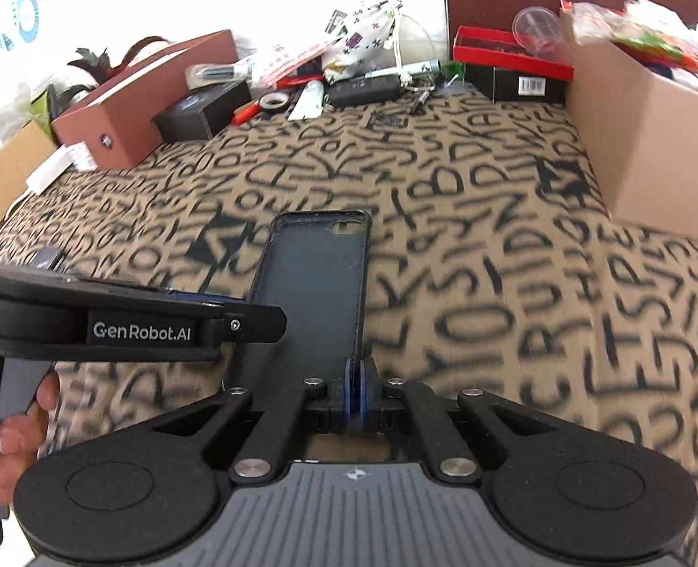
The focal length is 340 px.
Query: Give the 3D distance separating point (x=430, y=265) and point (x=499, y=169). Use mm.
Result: 119 millimetres.
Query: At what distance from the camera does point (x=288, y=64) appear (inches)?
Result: 14.5 inches.
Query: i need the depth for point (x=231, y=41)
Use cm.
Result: 46.2 centimetres.
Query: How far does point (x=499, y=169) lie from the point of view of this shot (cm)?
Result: 25.3 centimetres.
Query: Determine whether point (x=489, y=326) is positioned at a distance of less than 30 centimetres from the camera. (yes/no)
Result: Yes.
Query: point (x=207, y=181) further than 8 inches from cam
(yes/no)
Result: Yes.
